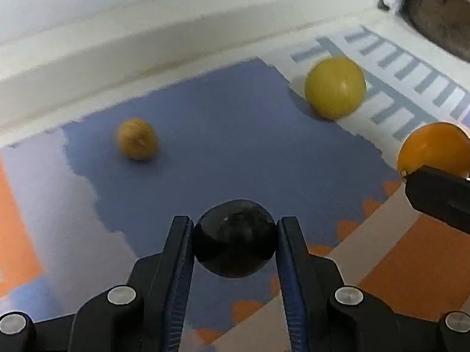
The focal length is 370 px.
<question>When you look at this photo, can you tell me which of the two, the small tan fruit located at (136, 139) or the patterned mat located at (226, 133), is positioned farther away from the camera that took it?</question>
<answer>The patterned mat</answer>
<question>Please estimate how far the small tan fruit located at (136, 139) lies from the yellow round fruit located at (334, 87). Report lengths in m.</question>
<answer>0.147 m</answer>
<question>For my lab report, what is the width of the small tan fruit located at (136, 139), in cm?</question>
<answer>2.8 cm</answer>
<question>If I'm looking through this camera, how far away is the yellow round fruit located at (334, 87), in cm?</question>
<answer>26.7 cm</answer>
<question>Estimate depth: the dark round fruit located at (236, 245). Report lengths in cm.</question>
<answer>10.8 cm</answer>
